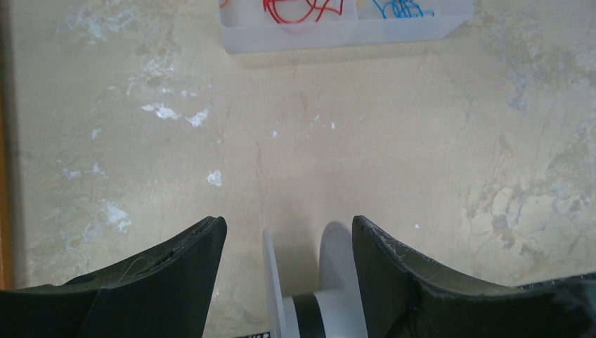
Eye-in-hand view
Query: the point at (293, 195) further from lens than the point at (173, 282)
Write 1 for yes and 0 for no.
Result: 1
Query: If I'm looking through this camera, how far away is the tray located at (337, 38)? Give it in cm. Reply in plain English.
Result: It's 35.2 centimeters away.
